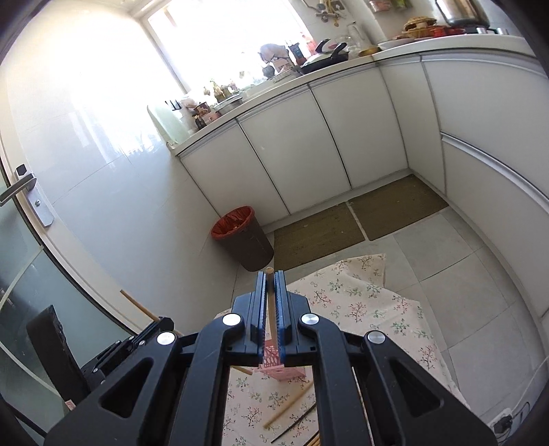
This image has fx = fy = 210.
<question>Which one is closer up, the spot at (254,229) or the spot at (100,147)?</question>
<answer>spot at (100,147)</answer>
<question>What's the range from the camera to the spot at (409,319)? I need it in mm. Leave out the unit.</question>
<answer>358</answer>
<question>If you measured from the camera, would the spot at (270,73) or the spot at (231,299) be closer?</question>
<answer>spot at (231,299)</answer>
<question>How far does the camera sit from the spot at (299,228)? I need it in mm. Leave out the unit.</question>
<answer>1278</answer>
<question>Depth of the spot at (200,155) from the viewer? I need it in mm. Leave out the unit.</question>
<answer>1070</answer>
